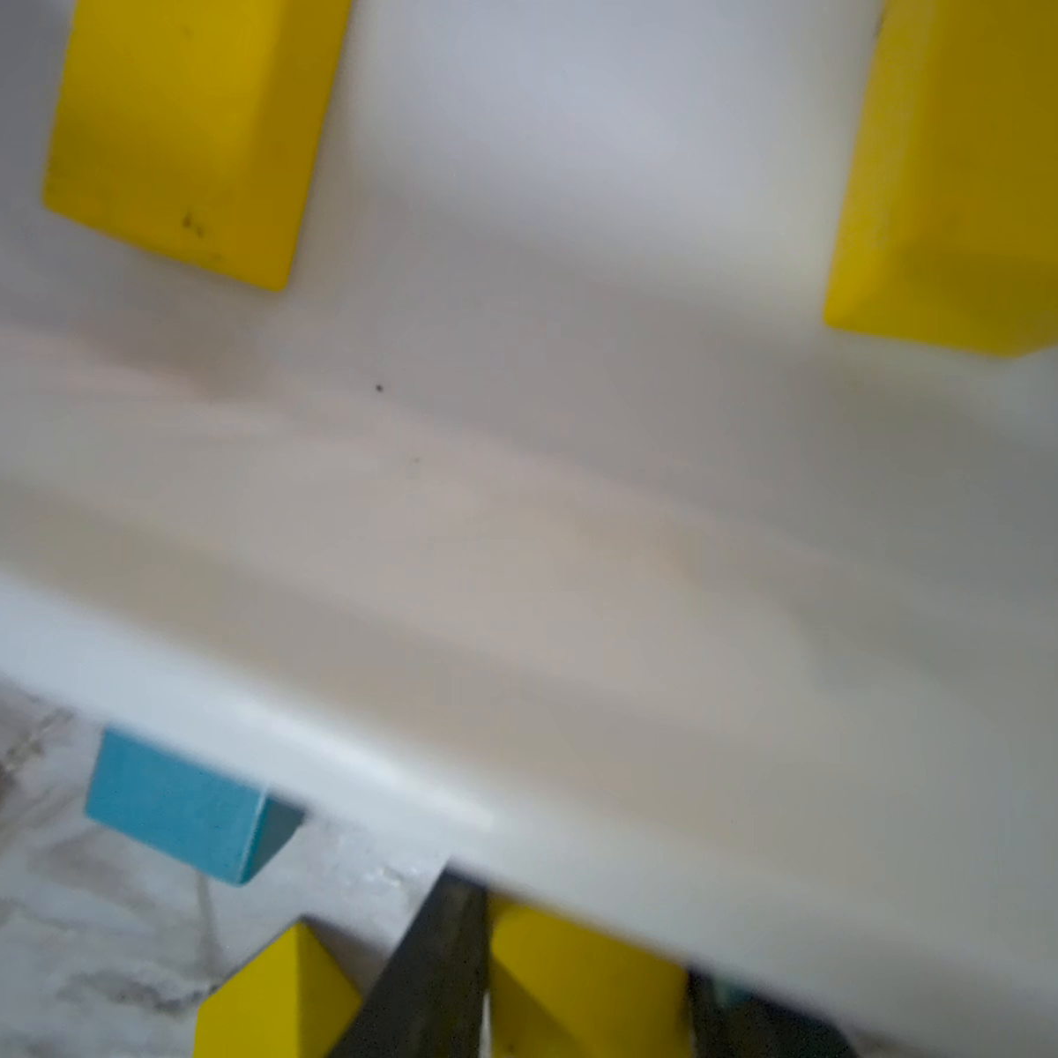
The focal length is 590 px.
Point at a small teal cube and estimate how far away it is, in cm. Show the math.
Position in the image: (177, 816)
Edge pixels: (94, 767), (277, 852)
Size in the image = √((277 − 94)² + (852 − 767)²) = 202 px
Actual size ≈ 2.9 cm
Depth = focal length × actual size ÷ size in the image = 590 × 2.9 ÷ 202 = 8.5 cm
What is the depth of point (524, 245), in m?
0.09
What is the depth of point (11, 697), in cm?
10.8
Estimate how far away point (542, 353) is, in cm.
8.7
